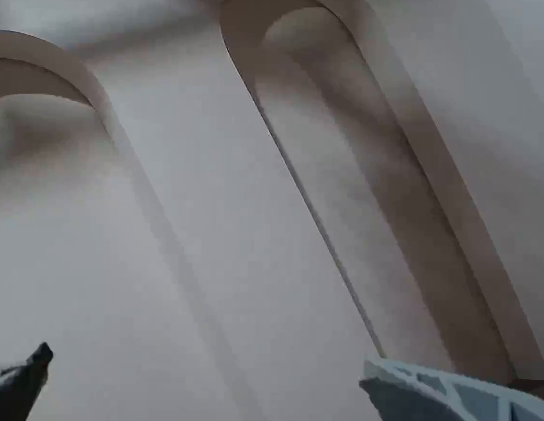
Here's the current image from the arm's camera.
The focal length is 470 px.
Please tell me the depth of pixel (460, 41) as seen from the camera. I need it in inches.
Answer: 92.4
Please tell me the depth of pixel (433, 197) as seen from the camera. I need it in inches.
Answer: 89.8
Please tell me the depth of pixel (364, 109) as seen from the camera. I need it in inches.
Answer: 87.6
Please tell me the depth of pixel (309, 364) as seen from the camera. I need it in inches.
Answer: 61.9
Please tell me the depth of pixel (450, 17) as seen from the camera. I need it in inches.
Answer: 93.1
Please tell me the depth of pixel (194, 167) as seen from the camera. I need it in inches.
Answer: 61.5
